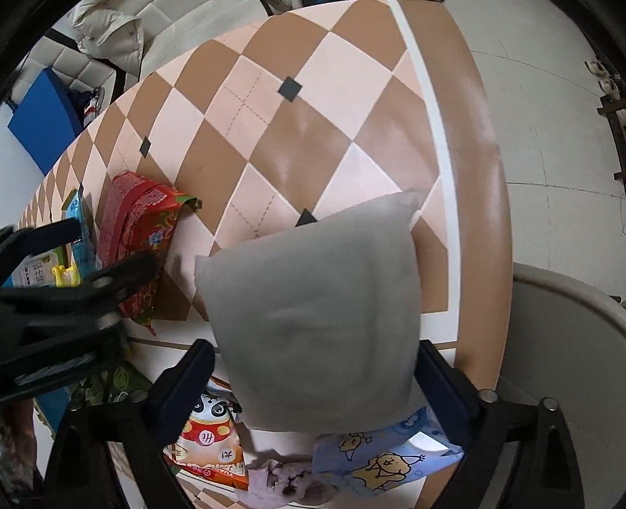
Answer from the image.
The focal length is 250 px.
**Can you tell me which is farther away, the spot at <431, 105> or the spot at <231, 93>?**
The spot at <231, 93>

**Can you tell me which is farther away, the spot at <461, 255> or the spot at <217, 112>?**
The spot at <217, 112>

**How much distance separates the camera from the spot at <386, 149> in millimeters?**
127 mm

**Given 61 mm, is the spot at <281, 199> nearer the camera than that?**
Nope

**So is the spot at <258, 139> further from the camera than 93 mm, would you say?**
Yep

